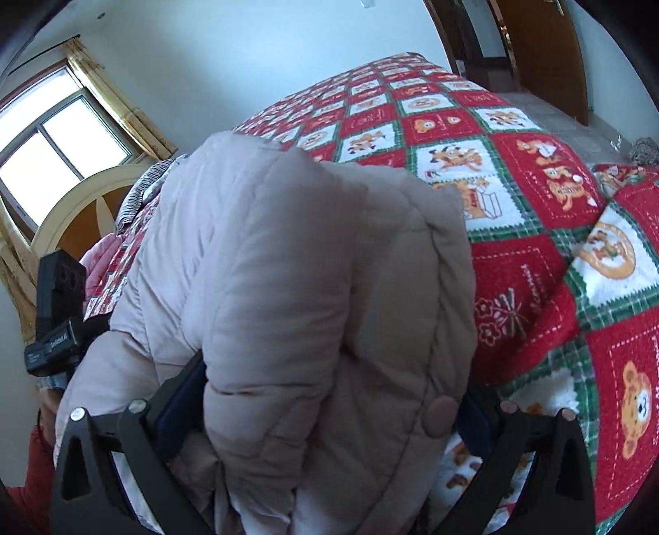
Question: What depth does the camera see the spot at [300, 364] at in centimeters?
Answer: The spot at [300, 364] appears at a camera distance of 7.0cm.

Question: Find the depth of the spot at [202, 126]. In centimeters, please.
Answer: In camera coordinates, the spot at [202, 126] has a depth of 189.0cm.

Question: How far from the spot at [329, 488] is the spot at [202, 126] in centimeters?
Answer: The distance separating the spot at [202, 126] and the spot at [329, 488] is roughly 264.9cm.

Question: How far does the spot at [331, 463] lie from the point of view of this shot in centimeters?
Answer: From the look of it, the spot at [331, 463] is 7.2cm from the camera.

